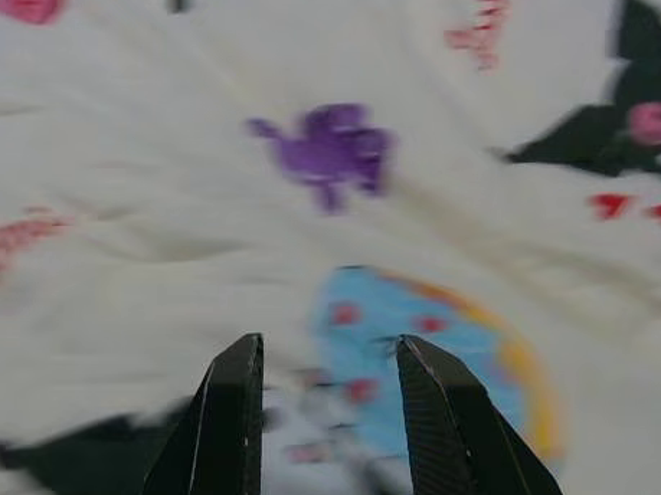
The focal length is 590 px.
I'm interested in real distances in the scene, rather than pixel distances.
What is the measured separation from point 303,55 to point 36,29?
0.214m

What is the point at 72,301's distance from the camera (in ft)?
1.126

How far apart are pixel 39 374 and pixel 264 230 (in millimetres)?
160

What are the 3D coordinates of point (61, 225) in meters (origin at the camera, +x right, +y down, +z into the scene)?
(-0.175, -0.014, 0.373)

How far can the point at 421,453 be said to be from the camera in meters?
0.097

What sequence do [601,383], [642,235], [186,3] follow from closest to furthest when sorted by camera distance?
[601,383]
[642,235]
[186,3]

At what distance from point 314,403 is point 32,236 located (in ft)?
0.689

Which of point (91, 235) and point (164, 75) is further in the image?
point (164, 75)

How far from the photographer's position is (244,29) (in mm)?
485

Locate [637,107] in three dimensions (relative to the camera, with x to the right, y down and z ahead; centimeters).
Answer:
(22.8, -10.4, 47.0)

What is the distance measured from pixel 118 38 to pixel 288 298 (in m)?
0.270

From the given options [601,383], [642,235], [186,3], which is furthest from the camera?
[186,3]

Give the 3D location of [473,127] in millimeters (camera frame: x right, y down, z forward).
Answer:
(104, -88, 453)

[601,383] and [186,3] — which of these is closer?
[601,383]

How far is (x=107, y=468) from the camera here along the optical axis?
0.289 meters

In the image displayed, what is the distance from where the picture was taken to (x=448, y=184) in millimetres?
422

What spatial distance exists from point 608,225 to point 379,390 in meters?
0.201

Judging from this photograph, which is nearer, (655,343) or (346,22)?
(655,343)

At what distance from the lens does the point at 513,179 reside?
0.429m

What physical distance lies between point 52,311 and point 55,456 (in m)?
0.088

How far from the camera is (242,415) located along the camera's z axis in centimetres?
8.1

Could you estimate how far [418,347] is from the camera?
0.109 m

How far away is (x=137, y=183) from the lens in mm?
397
